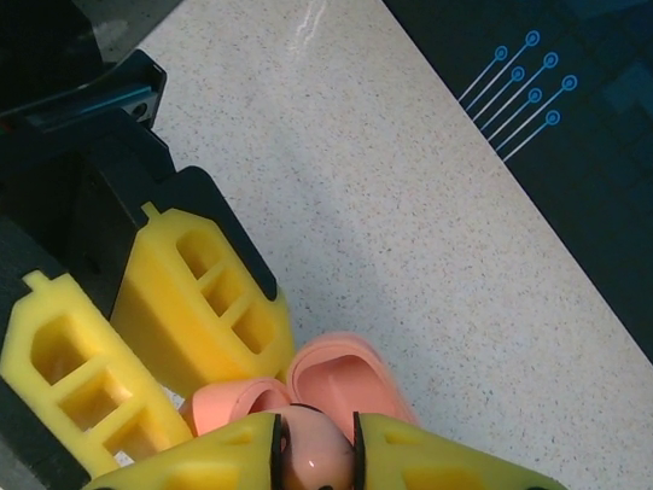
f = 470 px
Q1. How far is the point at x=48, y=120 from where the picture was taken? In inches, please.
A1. roughly 3.9 in

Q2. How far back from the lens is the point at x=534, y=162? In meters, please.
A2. roughly 0.633 m

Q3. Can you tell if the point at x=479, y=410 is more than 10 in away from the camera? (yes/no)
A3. yes

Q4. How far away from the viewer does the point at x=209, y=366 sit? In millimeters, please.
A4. roughly 112 mm

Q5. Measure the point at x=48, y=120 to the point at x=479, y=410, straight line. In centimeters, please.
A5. roughly 43.4 cm

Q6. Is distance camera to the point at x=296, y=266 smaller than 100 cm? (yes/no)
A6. yes

